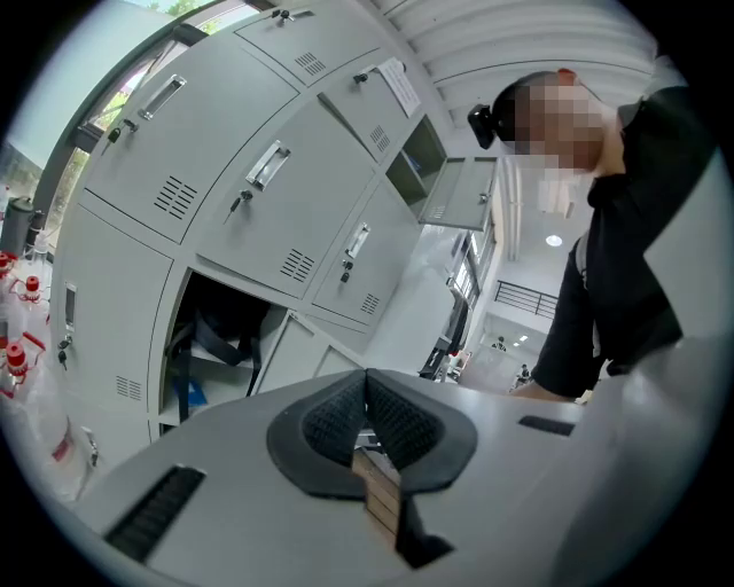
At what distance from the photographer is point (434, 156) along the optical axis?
693mm

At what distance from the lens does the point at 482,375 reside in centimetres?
124.9

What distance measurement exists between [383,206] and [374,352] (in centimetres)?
53.3

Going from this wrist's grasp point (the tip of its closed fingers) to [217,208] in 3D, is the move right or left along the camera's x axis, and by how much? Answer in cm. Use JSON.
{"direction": "left", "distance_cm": 28.6}

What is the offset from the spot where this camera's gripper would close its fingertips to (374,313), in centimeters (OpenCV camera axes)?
(2.0, 3.5, 51.2)

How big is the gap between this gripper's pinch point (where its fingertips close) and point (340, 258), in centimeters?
38.4

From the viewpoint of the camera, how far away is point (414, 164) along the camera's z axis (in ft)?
2.016

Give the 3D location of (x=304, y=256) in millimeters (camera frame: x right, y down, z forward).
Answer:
(-148, -79, 391)

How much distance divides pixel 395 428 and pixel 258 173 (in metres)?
0.422

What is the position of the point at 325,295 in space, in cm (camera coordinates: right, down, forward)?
(-11.4, 1.6, 46.2)

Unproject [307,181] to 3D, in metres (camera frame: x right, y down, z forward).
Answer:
(-0.132, -0.243, 0.340)

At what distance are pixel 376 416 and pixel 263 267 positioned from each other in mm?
353

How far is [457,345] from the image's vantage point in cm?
214.2

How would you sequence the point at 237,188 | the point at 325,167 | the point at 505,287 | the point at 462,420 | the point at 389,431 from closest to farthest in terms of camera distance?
the point at 462,420, the point at 389,431, the point at 237,188, the point at 325,167, the point at 505,287

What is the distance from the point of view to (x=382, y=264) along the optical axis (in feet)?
1.894

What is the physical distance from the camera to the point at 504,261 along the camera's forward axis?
16.648 feet

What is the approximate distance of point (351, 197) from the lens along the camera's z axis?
1.401 feet

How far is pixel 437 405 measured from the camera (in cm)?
6.6

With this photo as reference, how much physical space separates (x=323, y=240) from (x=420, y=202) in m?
0.528

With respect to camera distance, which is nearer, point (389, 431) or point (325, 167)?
point (389, 431)

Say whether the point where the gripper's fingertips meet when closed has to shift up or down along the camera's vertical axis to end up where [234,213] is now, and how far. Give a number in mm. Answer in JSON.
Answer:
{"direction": "up", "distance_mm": 197}

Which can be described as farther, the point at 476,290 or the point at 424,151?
the point at 476,290

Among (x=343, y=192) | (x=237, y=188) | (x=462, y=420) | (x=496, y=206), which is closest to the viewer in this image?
(x=462, y=420)

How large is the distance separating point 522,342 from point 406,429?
6.628m

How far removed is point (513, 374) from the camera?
107.1 centimetres

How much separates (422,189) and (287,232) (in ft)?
2.123

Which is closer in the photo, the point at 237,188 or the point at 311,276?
the point at 237,188
